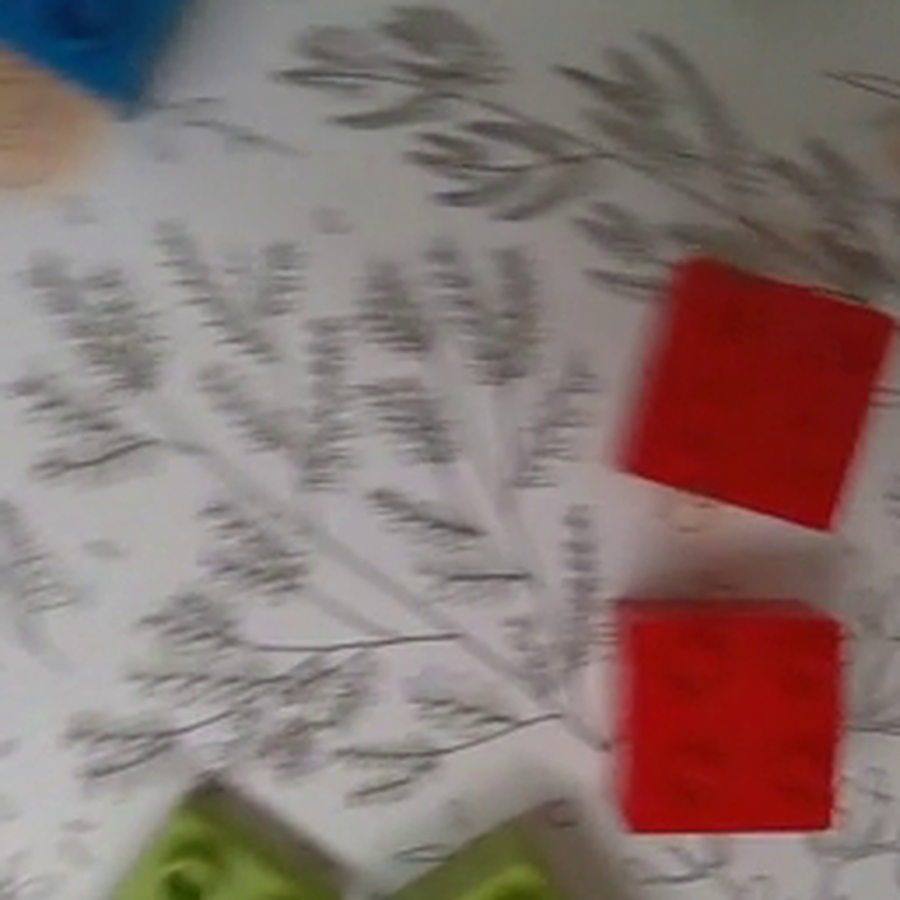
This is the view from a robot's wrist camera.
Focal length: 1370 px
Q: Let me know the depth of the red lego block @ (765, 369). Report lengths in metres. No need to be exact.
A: Looks like 0.19 m.
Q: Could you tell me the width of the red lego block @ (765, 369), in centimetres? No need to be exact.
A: That'd be about 3 cm.
